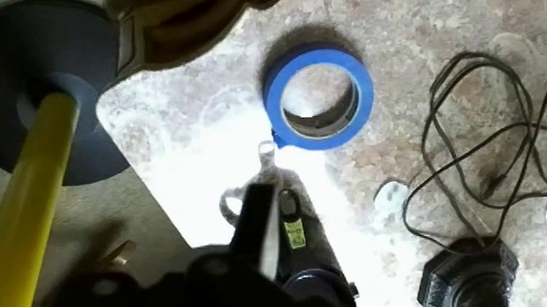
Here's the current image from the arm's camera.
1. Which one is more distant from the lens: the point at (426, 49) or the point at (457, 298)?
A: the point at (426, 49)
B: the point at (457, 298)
B
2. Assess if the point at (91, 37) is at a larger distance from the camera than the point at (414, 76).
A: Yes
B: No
A
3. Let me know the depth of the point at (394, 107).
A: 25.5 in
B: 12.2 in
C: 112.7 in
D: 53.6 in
A
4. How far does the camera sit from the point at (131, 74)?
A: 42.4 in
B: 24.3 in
B
